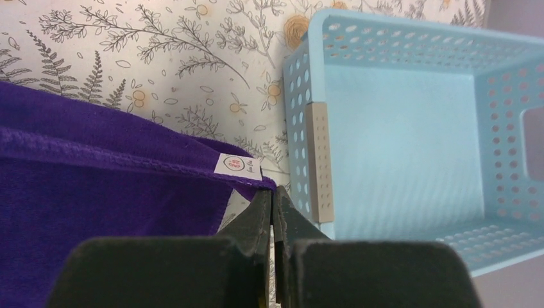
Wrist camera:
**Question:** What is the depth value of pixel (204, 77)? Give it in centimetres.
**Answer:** 24.0 centimeters

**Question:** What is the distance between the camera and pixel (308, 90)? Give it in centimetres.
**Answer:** 20.5 centimeters

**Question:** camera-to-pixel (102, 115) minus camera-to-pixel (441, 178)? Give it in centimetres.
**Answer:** -14.3 centimeters

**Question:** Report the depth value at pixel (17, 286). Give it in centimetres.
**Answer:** 18.8 centimeters

